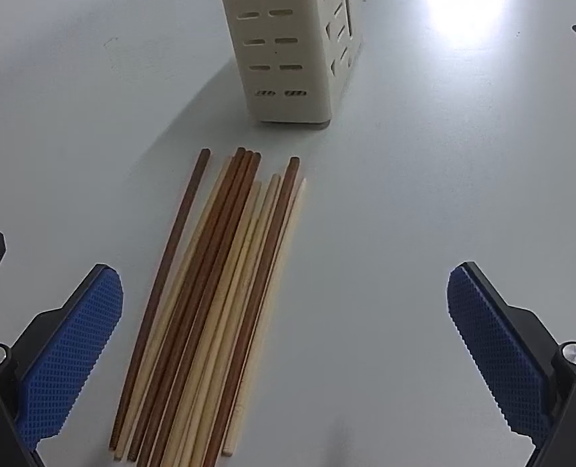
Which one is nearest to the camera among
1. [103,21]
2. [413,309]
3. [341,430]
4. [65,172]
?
[341,430]

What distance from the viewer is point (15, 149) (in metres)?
0.40

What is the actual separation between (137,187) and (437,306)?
0.781 ft

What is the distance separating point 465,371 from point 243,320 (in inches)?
4.47

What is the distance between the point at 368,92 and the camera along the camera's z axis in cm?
36.2

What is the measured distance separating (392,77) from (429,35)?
127 mm

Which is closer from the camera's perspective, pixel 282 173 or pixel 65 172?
pixel 282 173

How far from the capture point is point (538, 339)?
0.07m

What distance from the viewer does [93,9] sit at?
915 millimetres

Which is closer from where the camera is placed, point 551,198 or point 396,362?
point 396,362

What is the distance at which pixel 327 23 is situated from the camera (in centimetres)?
29.1

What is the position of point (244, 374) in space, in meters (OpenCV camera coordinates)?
(-0.021, 0.068, 0.189)

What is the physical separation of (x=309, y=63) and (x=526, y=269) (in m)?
0.22

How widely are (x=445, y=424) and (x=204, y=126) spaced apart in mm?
311

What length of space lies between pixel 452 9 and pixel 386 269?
47.4 cm

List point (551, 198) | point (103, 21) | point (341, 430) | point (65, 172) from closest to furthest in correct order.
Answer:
point (341, 430) → point (551, 198) → point (65, 172) → point (103, 21)

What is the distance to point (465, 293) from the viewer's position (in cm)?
10.3

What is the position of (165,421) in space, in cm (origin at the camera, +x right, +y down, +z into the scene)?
(-5.7, 9.2, 17.5)

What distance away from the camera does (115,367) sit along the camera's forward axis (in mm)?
202

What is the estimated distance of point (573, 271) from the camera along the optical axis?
0.634 ft

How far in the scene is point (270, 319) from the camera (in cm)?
21.3

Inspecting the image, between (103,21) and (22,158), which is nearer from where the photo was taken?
(22,158)

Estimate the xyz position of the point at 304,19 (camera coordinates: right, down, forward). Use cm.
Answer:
(1.2, -15.8, 27.4)
